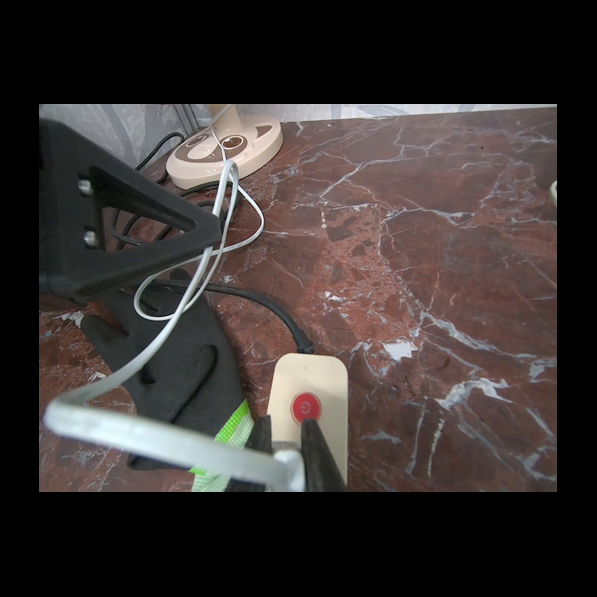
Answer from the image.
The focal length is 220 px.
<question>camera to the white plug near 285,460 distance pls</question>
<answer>7.0cm.</answer>
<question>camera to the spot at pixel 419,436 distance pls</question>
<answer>13.7cm.</answer>
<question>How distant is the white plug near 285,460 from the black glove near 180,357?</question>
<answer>14.3cm.</answer>
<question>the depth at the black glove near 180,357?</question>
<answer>17.8cm.</answer>
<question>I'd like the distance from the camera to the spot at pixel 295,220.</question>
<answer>27.0cm.</answer>
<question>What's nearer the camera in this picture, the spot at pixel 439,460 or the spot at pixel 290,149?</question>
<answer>The spot at pixel 439,460.</answer>
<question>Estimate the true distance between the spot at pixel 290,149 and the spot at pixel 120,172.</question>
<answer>33.7cm.</answer>
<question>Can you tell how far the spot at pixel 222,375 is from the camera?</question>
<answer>16.2cm.</answer>
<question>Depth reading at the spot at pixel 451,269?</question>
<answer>19.7cm.</answer>
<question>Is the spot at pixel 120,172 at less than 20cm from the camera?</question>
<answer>Yes.</answer>
